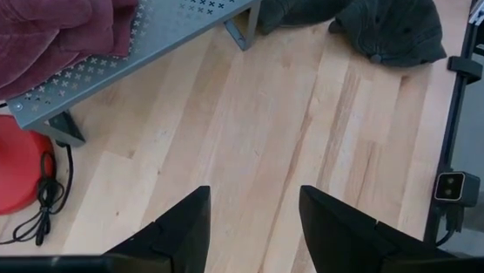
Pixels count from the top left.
From the wrist camera view, how far is the perforated metal rack at [182, 10] from the fingertips in cm? Answer: 29.9
